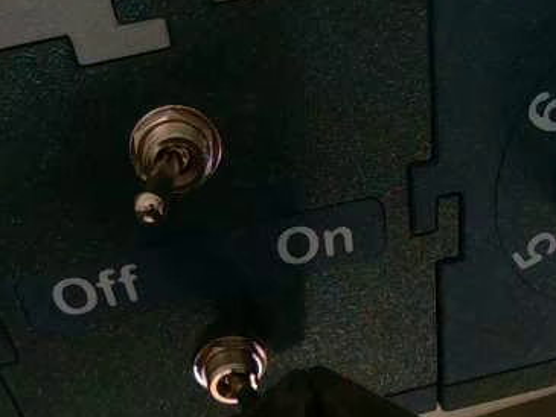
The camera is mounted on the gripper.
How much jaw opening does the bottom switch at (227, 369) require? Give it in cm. 1.7 centimeters
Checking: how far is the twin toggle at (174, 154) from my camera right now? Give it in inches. 4.7 inches
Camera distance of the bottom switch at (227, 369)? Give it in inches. 5.7 inches
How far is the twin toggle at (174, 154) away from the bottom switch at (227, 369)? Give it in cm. 5.1 centimeters
